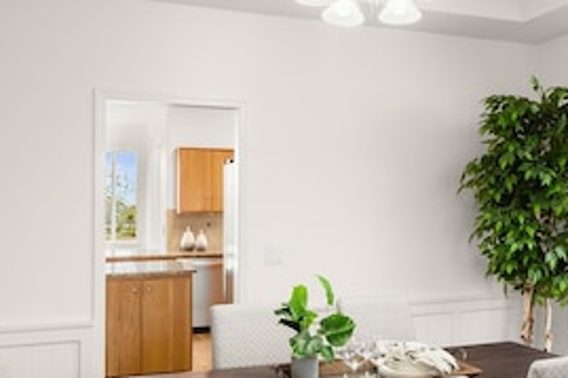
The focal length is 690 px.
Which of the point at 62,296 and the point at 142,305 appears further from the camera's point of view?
the point at 142,305

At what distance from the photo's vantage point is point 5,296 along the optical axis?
3648 mm

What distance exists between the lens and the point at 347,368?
8.34 ft

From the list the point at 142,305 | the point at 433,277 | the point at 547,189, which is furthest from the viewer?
the point at 142,305

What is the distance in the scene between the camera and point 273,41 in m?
4.10

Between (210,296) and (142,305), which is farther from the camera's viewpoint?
(210,296)

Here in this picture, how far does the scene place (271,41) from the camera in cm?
410

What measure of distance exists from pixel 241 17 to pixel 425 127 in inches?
52.3

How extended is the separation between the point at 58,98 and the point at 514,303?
3071mm

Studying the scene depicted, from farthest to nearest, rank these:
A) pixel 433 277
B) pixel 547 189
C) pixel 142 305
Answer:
pixel 142 305 > pixel 433 277 > pixel 547 189

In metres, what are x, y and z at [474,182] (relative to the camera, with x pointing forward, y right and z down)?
(4.03, 1.14, -0.04)

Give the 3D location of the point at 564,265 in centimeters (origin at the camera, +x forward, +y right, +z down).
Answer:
(371, 157, 43)

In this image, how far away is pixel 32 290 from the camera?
3688mm

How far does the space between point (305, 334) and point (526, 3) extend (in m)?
2.71

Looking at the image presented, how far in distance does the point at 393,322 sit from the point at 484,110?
6.35 feet

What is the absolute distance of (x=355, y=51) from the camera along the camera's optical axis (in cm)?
426

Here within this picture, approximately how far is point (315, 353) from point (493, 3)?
2.66 meters

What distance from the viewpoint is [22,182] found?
3.69 meters

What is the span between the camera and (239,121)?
13.3 feet

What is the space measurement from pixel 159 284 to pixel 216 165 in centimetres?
239

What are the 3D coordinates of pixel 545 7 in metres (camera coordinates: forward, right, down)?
(3.89, 1.51, -1.05)

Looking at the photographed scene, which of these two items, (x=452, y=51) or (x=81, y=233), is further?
(x=452, y=51)

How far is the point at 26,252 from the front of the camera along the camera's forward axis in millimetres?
3684
